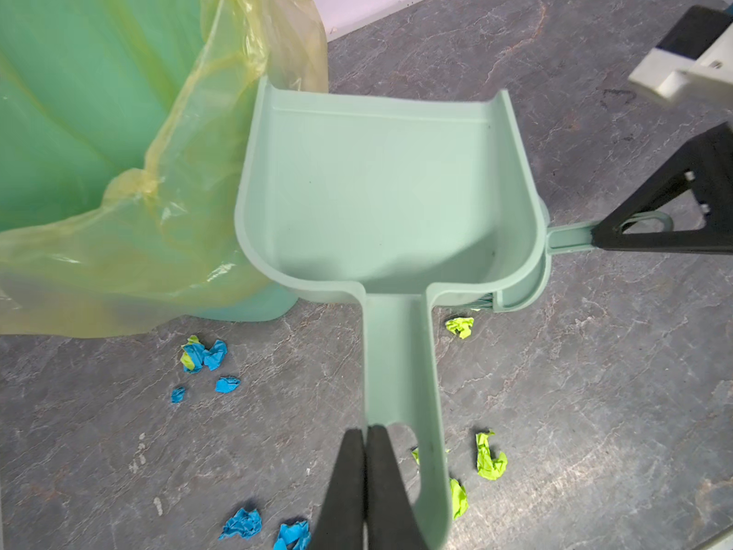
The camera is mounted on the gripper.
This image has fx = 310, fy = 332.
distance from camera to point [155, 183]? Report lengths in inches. Around 4.6 inches.
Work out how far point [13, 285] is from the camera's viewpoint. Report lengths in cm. Estimated at 13.4 centimeters.
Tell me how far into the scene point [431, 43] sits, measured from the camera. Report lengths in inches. Approximately 18.6 inches.
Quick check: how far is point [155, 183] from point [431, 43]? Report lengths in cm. Around 49.8 centimeters.
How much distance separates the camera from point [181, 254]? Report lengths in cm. 14.9 centimeters from the camera.
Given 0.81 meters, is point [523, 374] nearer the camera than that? yes
